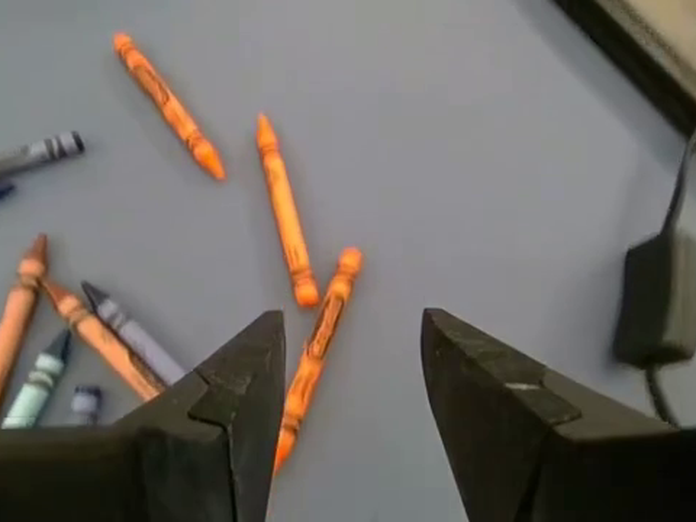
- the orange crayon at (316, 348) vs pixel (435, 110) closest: the orange crayon at (316, 348)
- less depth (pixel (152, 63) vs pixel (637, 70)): pixel (152, 63)
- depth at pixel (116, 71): 215 mm
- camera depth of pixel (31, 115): 197 mm
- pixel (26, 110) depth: 197 mm
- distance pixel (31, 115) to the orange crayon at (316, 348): 163 mm
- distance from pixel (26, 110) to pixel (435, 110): 192 mm
